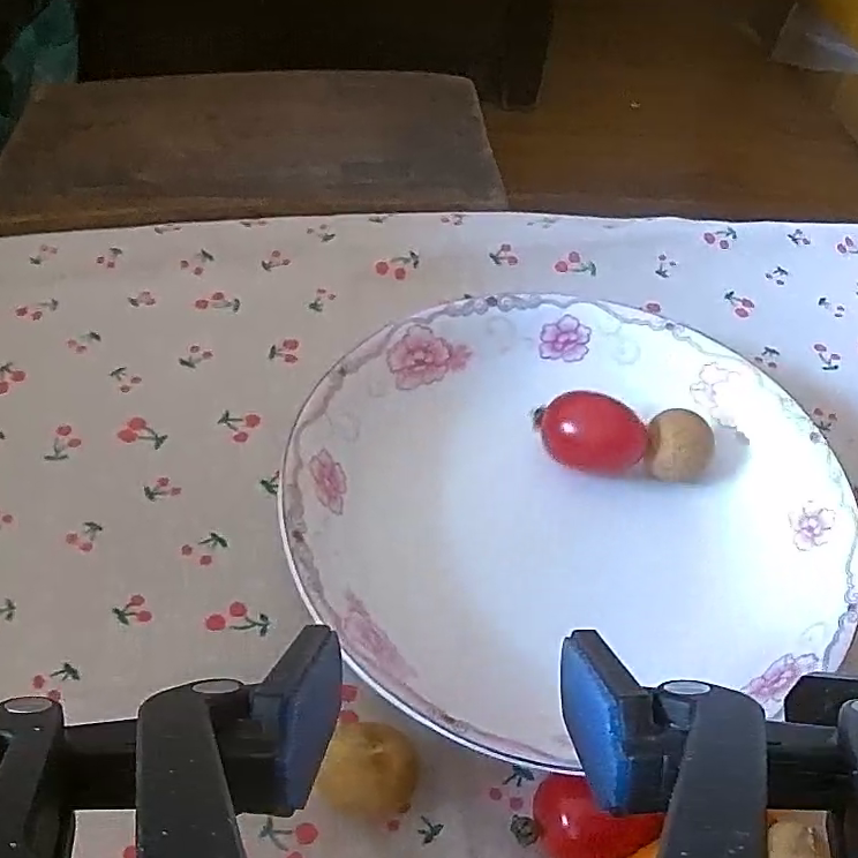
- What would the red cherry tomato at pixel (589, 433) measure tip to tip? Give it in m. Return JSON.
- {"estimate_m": 0.038}
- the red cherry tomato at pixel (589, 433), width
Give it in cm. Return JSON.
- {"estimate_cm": 2.6}
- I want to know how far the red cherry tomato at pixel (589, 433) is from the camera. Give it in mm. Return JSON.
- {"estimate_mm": 284}
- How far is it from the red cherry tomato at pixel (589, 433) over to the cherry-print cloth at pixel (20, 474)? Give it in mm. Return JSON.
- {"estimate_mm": 197}
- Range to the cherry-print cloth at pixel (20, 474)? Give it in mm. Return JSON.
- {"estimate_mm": 276}
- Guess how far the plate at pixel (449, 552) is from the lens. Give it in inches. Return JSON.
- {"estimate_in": 10.6}
